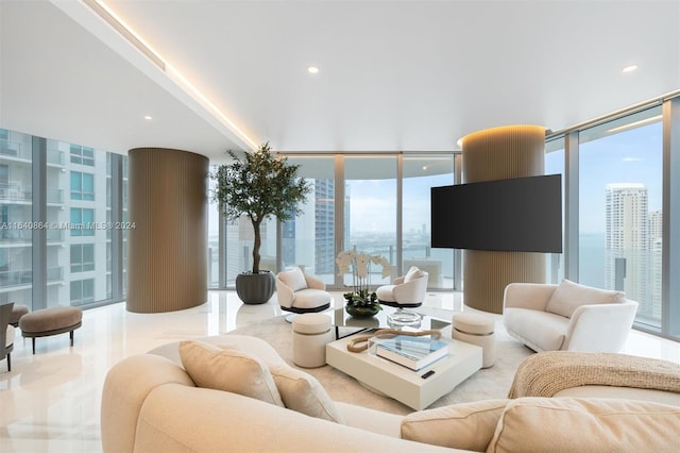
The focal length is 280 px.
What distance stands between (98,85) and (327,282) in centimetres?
468

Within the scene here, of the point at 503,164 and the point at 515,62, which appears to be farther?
the point at 503,164

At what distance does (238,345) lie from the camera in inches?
65.8

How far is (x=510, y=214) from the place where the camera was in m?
4.21

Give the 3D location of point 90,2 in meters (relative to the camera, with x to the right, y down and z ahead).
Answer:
(-1.75, -1.57, 1.97)

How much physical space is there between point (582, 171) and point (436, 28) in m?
3.88

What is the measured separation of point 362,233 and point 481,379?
3823 millimetres

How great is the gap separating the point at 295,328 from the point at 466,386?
1.52 metres

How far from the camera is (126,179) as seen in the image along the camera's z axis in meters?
5.06

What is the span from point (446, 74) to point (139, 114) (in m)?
3.43

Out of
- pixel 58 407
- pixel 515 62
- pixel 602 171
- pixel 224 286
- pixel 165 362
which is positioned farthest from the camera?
pixel 224 286

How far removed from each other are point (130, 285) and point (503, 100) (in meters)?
5.99

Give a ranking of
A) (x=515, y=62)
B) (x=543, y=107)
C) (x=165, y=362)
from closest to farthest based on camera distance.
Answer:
(x=165, y=362), (x=515, y=62), (x=543, y=107)

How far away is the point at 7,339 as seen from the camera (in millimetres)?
2418

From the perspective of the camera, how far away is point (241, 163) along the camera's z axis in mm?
5199

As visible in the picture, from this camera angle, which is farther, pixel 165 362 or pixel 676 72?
pixel 676 72

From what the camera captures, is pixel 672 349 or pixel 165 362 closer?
pixel 165 362

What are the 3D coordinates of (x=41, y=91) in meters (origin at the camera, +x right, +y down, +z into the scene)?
(-2.83, -1.28, 2.67)

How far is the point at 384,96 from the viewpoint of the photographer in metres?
3.33

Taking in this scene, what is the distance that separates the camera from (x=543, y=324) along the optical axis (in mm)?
2668

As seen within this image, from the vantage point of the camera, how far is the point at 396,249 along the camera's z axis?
19.3 ft

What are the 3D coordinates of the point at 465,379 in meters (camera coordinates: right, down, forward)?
(1.01, 1.23, 2.26)

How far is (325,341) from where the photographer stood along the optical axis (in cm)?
261
